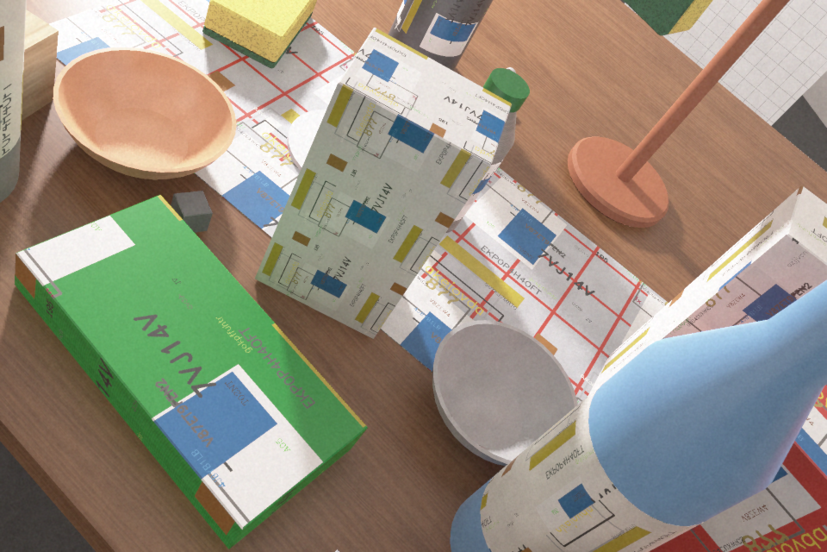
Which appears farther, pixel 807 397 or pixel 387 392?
pixel 387 392

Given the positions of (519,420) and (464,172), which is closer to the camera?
(464,172)

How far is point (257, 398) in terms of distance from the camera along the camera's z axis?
0.432 metres

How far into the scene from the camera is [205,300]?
456mm

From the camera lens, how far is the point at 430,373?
20.92 inches

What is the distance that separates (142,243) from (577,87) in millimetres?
539

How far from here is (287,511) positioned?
1.426ft

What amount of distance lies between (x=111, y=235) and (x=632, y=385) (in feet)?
1.004

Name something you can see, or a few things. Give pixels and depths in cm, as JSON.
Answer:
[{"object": "cube", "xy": [193, 210], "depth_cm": 50.8}, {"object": "box", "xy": [382, 183], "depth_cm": 43.1}]

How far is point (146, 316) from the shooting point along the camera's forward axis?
43.5 centimetres

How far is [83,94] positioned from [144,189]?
0.078m

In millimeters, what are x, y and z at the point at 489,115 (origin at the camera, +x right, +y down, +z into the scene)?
(42, -89, 430)

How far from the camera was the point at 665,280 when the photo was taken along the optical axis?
27.52 inches

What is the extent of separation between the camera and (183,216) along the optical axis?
1.648 feet

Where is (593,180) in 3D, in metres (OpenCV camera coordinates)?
(0.167, -0.088, 0.721)

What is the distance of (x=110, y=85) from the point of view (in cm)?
54.9

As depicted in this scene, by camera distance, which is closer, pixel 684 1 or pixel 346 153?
pixel 346 153

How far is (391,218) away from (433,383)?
0.361 feet
